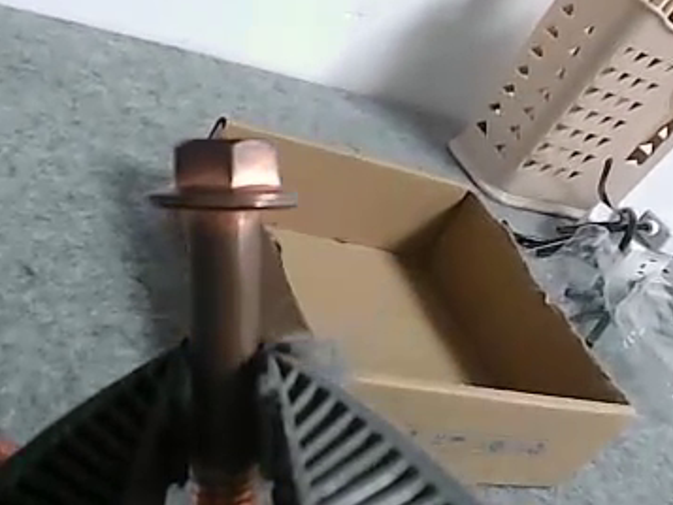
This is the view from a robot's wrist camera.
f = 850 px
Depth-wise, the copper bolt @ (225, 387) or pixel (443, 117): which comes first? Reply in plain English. Of the two, the copper bolt @ (225, 387) and pixel (443, 117), the one nearest the camera is the copper bolt @ (225, 387).
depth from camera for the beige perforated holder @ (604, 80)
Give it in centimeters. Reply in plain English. The estimated depth of the beige perforated holder @ (604, 80) from the camera is 55.9 cm.
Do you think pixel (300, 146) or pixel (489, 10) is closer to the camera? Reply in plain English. Between pixel (489, 10) and pixel (300, 146), the nearer to the camera turns out to be pixel (300, 146).
